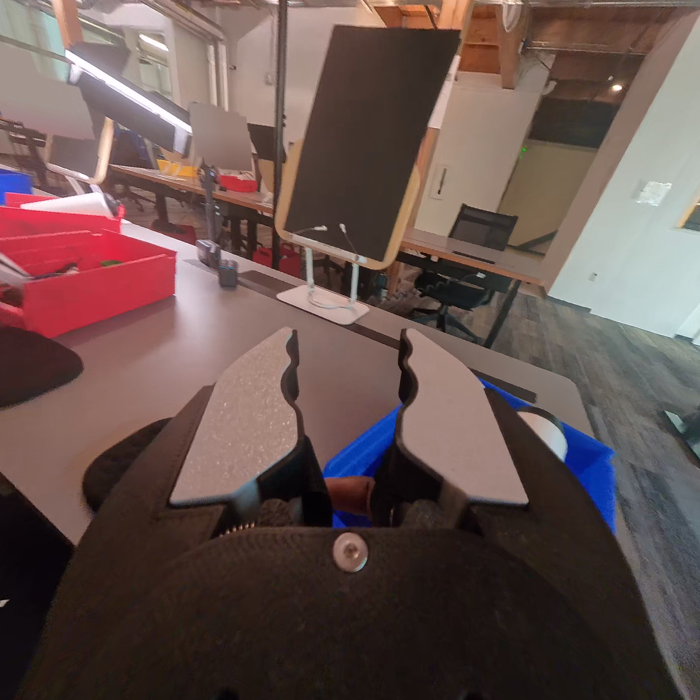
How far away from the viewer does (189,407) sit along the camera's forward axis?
84 mm

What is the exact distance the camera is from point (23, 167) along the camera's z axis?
3797 millimetres

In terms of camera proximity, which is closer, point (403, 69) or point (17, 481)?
point (17, 481)

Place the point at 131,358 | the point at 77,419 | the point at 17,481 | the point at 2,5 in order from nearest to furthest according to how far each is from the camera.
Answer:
the point at 17,481
the point at 77,419
the point at 131,358
the point at 2,5

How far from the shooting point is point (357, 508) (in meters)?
0.141

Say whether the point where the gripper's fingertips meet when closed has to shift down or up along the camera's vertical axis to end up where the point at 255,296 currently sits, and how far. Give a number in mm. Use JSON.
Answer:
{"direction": "up", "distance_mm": 133}

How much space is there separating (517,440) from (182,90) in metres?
6.774

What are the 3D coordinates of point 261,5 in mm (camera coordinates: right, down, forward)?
(-1272, -4934, 4208)

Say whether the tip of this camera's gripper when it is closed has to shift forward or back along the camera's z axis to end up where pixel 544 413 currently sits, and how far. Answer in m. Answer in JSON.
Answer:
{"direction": "forward", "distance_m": 0.205}

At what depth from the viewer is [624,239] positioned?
11.815ft

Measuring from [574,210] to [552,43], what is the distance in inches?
95.83

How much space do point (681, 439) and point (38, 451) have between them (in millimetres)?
2950

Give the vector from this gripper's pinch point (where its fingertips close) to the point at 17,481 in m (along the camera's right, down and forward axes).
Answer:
(-0.333, 0.140, 0.150)

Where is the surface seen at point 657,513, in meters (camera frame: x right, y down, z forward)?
(1.407, 0.747, 1.342)

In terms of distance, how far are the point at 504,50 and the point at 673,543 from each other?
5.846 meters

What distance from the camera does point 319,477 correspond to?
0.407ft

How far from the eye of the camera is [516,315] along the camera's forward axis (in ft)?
11.108

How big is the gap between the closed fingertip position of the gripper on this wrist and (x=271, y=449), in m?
0.082

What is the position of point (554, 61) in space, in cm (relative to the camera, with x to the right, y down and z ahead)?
(345.5, -487.1, 495.7)

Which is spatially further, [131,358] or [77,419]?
[131,358]

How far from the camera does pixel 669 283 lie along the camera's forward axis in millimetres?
3542

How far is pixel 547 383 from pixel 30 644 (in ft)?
2.810

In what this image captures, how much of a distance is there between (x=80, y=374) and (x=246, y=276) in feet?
1.766

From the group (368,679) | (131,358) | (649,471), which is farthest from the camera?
(649,471)

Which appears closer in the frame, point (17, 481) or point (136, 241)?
point (17, 481)

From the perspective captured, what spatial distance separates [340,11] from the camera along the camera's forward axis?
391.3 cm

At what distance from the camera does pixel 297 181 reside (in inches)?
28.45
